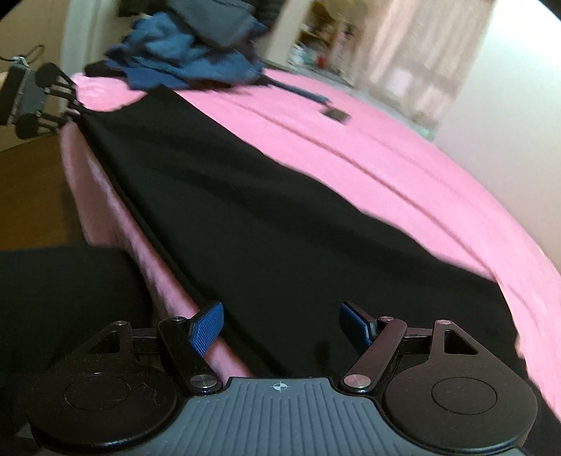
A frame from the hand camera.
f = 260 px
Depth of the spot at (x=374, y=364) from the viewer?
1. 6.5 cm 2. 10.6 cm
1
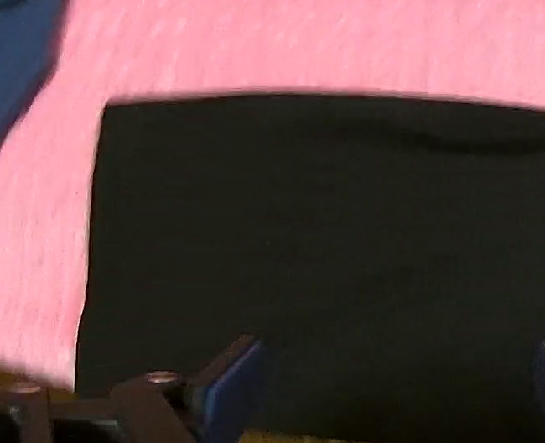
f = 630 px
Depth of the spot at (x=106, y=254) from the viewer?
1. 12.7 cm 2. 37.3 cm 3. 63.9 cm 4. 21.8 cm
2
